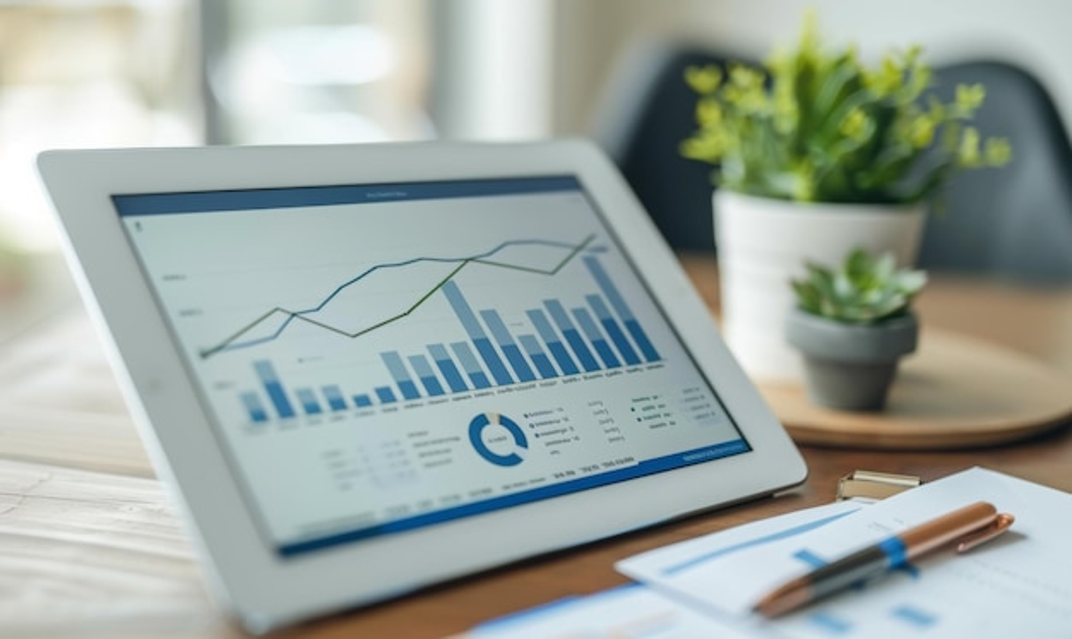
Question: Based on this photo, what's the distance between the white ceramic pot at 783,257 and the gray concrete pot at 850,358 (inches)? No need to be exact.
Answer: 4 inches.

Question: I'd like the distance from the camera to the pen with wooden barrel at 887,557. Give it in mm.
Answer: 680 millimeters.

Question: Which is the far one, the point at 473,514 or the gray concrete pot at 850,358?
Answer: The gray concrete pot at 850,358.

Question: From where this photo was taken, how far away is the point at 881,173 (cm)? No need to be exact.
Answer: 95 centimeters.

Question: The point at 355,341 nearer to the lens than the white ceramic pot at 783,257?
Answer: Yes.

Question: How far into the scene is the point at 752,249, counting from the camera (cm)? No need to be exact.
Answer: 97 centimeters.

